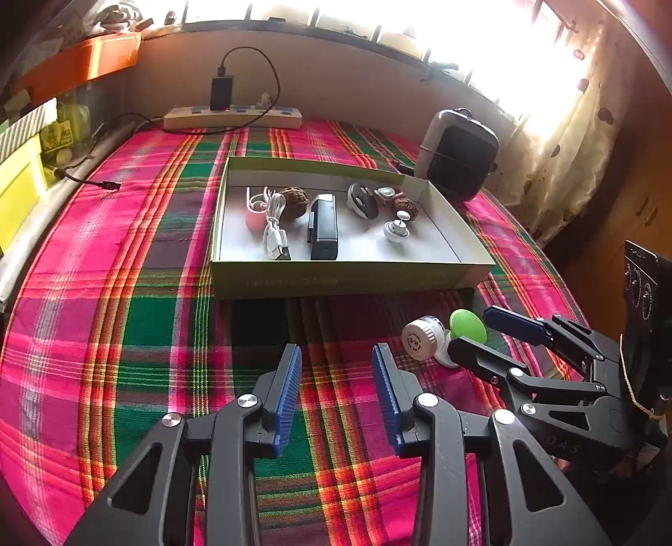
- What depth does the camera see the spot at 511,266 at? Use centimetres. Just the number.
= 30.3
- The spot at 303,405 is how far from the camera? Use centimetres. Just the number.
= 13.4
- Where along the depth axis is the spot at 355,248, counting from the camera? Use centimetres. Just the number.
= 22.9
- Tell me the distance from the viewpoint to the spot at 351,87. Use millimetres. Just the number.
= 459
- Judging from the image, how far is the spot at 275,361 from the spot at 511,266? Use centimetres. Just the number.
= 33.1
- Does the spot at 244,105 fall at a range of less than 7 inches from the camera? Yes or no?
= No
